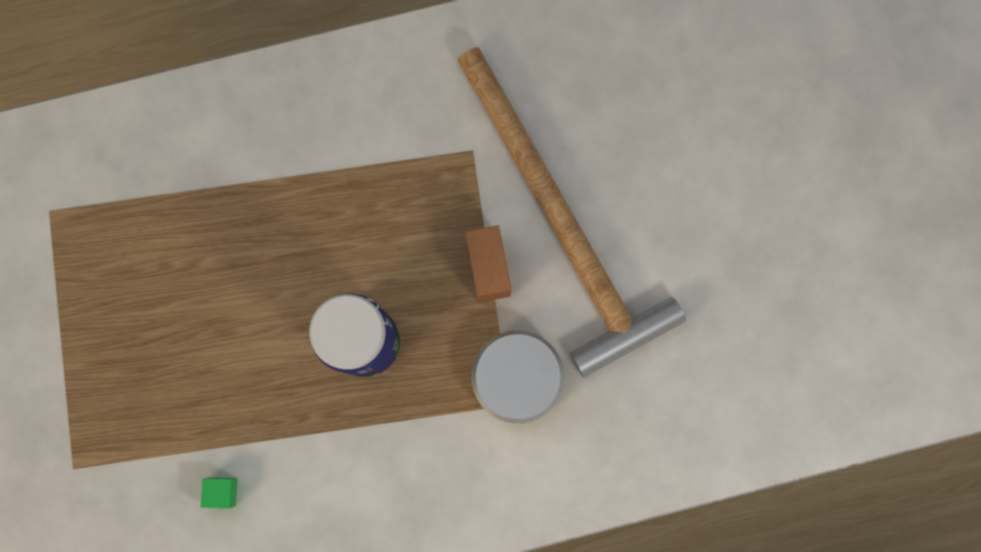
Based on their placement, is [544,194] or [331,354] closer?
[331,354]

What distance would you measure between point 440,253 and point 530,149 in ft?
0.432

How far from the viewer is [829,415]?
39.15 inches

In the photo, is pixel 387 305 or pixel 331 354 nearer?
pixel 331 354

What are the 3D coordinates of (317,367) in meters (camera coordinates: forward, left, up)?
(1.000, 0.164, -0.086)

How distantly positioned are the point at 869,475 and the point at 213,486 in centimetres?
128.4

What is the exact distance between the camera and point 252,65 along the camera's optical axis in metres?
1.039

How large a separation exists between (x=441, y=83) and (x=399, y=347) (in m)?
0.261

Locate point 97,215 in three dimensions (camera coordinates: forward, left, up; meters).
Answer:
(1.019, 0.378, 0.058)

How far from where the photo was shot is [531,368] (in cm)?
96.5

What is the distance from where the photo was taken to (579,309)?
1008 millimetres

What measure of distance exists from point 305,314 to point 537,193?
0.248m

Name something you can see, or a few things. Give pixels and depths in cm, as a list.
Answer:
- hammer (569, 232): 99.2 cm
- jar (354, 335): 87.1 cm

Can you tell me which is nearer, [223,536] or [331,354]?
[331,354]

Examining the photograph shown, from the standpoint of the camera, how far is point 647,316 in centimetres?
98.3

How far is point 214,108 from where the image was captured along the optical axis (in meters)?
1.034

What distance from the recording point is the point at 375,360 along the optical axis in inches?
34.94

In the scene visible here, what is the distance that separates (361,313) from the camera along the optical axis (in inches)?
34.40
